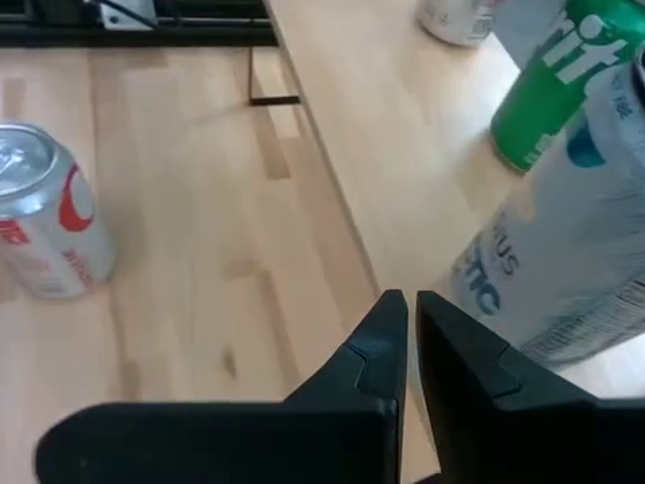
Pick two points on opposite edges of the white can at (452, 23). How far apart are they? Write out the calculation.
Real size: about 5.6 cm
Edges: (421, 23), (492, 23)
Size in pixels = 492 - 421 = 71 px
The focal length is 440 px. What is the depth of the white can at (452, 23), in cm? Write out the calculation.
Distance = focal length * real size / size in pixels = 440 * 5.6 / 71 = 34.7 cm
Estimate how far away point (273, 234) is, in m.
0.391
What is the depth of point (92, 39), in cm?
44.8
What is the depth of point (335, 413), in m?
0.035
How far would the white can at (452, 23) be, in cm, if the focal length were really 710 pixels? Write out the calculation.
Distance = focal length * real size / size in pixels = 710 * 5.6 / 71 = 56.0 cm
